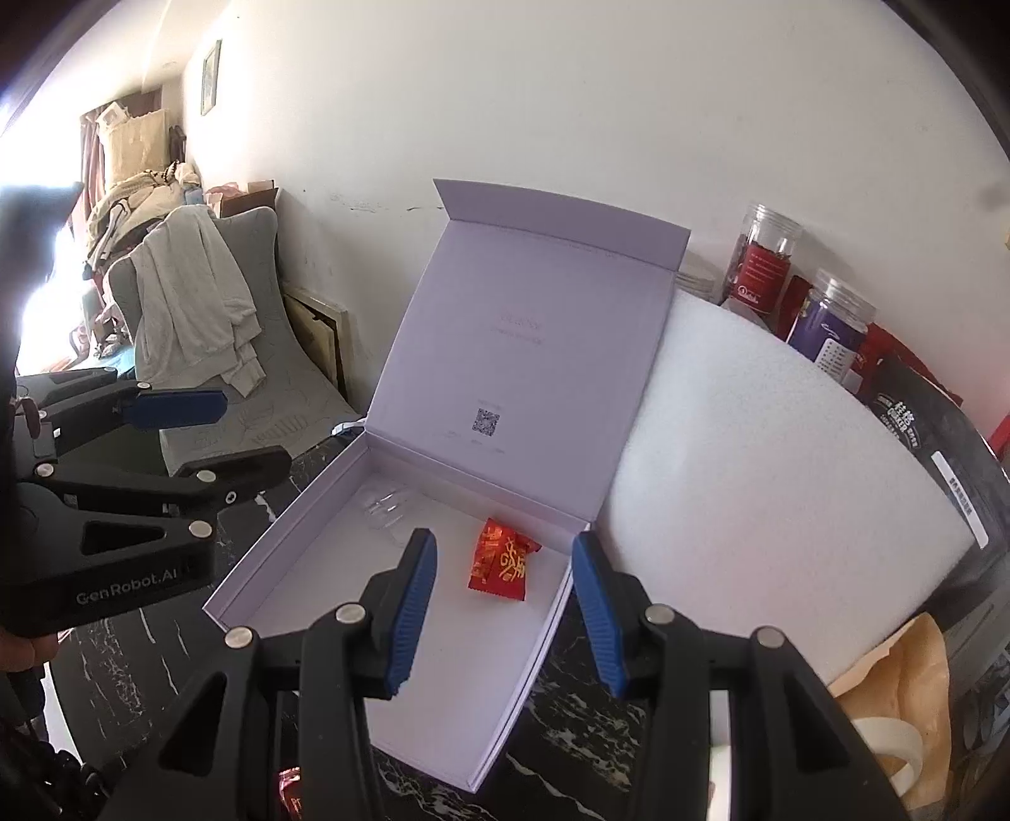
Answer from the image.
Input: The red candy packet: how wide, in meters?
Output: 0.044
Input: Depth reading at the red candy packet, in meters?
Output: 0.296
